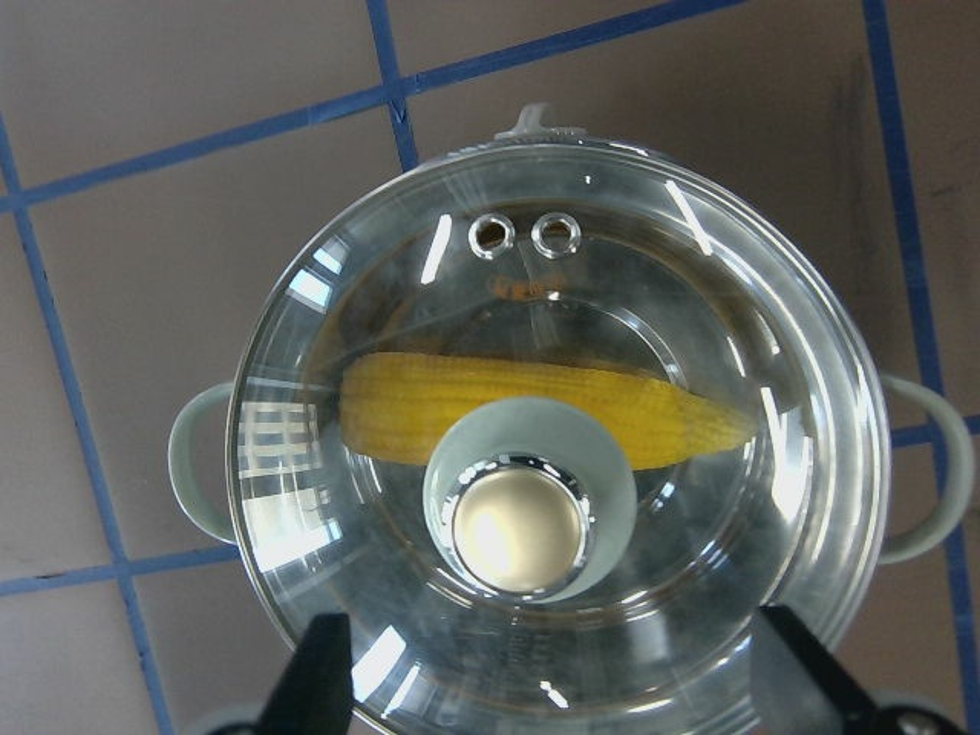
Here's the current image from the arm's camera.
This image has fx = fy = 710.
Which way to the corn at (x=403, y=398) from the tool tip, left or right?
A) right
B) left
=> B
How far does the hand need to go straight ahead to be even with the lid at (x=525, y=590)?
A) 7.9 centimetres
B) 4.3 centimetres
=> B
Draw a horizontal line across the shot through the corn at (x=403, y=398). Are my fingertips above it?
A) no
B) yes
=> A
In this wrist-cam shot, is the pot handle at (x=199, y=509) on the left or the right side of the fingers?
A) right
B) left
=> B
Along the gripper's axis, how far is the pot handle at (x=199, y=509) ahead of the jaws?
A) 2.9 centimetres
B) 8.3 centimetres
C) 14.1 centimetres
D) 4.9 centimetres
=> C
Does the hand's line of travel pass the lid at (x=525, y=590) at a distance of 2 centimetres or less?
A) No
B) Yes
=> B
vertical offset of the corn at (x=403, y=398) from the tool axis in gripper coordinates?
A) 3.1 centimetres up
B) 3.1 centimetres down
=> A
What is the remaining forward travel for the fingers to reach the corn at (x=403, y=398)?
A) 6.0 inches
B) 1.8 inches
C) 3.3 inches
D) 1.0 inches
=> A
